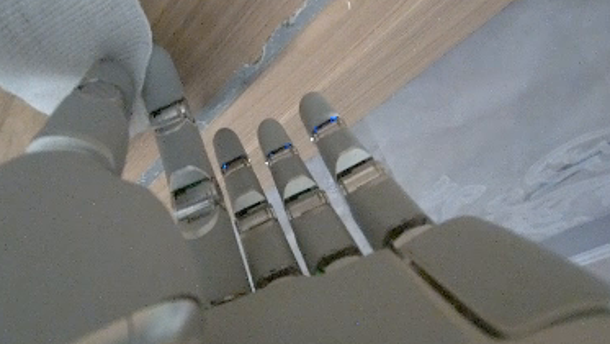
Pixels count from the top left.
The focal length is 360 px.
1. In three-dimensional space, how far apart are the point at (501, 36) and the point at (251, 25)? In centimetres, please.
~30.6 centimetres
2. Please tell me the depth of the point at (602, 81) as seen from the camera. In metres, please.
~0.356 metres
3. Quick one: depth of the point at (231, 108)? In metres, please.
~0.222 metres
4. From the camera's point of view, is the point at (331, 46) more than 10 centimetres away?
Yes
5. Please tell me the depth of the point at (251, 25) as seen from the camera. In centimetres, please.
~16.5 centimetres
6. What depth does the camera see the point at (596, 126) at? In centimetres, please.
~35.4 centimetres
